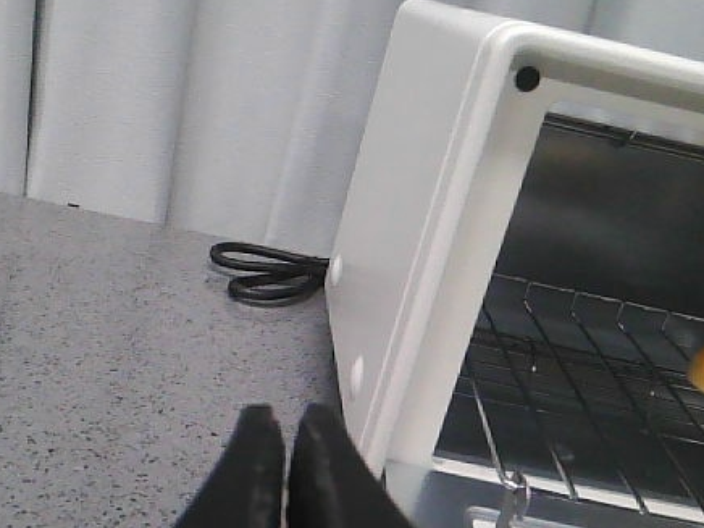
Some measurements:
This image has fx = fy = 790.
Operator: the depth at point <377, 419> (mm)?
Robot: 296
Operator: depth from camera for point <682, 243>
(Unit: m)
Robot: 0.512
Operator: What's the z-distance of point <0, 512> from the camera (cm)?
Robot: 28.6
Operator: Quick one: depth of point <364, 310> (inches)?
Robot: 13.8
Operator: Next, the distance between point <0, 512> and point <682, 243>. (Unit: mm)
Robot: 413
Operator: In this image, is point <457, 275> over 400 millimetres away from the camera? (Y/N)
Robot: N
